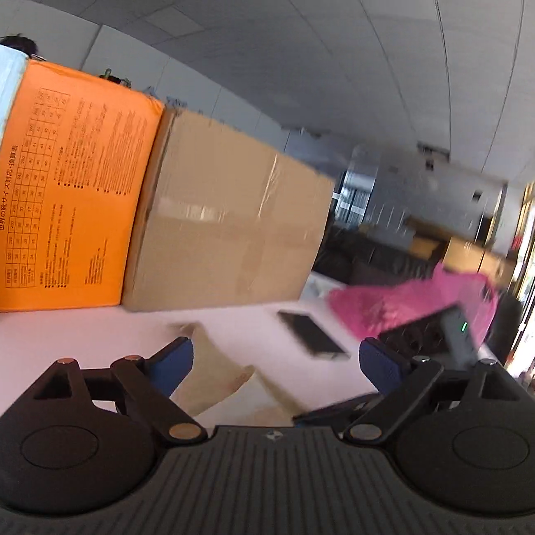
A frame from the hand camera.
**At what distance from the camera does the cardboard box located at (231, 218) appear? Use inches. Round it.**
~18 inches

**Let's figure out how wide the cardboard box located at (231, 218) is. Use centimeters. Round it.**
~28 centimeters

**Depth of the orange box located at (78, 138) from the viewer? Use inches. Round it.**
~11 inches

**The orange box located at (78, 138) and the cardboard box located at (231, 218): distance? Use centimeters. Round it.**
~26 centimeters

